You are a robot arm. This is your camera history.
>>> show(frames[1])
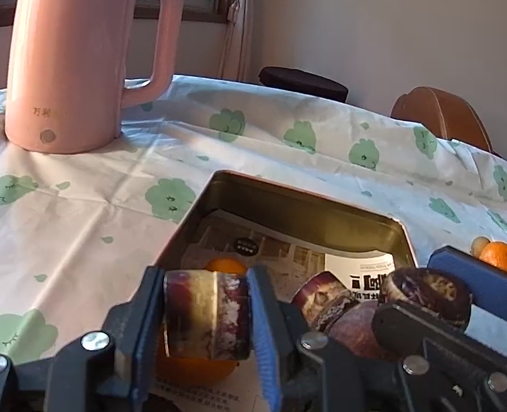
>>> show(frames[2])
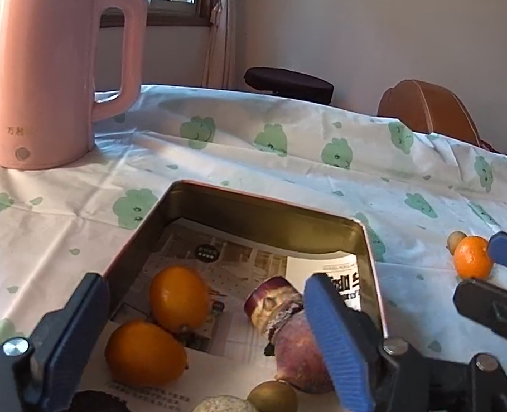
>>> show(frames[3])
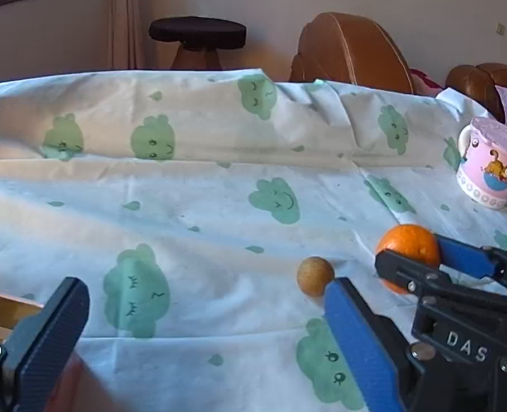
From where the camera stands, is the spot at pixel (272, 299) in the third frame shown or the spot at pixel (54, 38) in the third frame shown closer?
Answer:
The spot at pixel (272, 299) in the third frame shown
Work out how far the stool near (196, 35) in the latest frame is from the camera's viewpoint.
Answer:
175.4 centimetres
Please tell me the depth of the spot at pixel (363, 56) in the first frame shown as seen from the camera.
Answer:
230.0 centimetres
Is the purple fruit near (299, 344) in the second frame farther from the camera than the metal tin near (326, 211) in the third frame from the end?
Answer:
No
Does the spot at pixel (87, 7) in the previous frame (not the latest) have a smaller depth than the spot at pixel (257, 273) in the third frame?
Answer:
No
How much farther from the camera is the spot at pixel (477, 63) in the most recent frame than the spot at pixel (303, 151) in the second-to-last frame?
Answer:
169.5 centimetres
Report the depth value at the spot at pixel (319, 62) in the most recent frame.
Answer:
155.6 centimetres
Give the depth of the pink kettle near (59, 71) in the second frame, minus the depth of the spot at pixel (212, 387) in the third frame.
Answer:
12.1 centimetres
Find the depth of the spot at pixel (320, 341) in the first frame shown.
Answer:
8.2 centimetres
